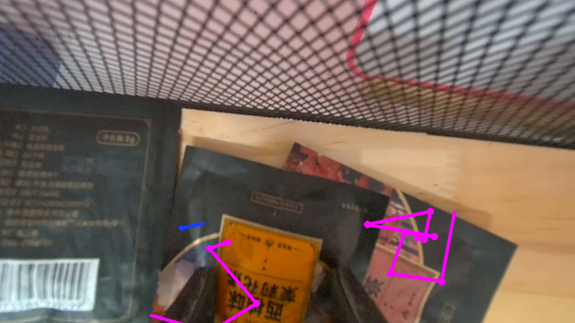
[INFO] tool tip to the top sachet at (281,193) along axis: 16 millimetres
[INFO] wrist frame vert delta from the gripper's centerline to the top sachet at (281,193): Up 26 millimetres
